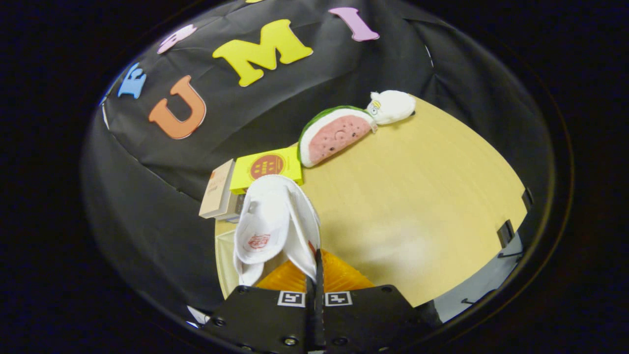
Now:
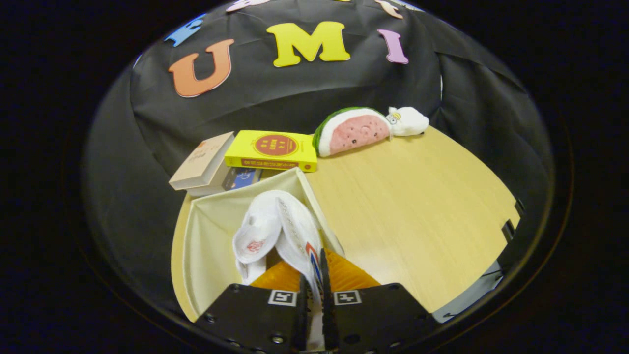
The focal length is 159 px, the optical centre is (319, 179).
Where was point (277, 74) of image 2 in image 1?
[249, 92]
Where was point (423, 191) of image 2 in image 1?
[401, 195]
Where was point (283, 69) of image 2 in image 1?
[252, 86]
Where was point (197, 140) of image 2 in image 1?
[209, 170]
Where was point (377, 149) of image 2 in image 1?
[361, 146]
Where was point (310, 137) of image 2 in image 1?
[294, 151]
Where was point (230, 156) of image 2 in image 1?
[233, 189]
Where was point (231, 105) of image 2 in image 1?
[222, 133]
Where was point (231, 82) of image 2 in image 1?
[212, 113]
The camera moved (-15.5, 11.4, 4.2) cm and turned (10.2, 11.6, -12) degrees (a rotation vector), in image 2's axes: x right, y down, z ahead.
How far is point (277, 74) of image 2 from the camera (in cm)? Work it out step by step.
Match in image 1: (249, 92)
Lens distortion: too large to triangulate
Depth ~ 51.1 cm
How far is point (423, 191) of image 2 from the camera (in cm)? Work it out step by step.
Match in image 1: (401, 195)
Lens distortion: too large to triangulate
Depth ~ 34.5 cm
